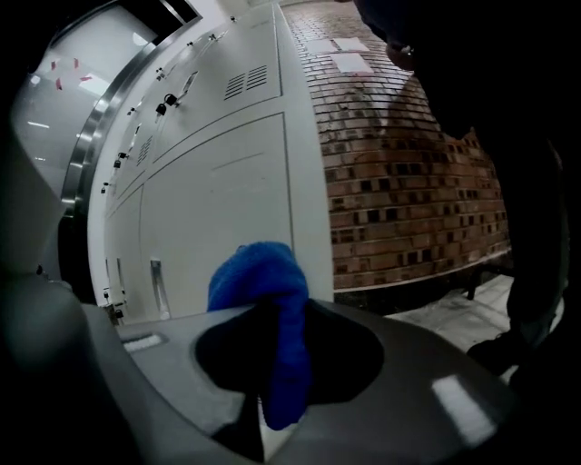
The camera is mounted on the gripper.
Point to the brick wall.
[409, 181]

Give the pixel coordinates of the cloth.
[266, 299]

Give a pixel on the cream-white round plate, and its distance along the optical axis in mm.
I can't find the cream-white round plate in this picture.

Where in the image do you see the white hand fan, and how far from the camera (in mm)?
I don't see a white hand fan.

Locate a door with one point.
[227, 210]

